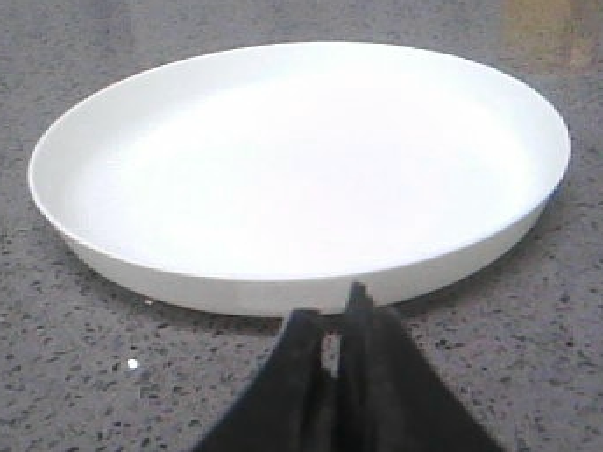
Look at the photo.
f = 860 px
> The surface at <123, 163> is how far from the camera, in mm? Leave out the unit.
330
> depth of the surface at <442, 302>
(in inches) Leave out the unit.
9.7
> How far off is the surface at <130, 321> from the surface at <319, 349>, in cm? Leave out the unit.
14.6
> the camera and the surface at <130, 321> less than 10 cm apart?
no
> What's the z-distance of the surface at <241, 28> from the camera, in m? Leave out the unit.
0.486
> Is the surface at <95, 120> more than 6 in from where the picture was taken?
yes
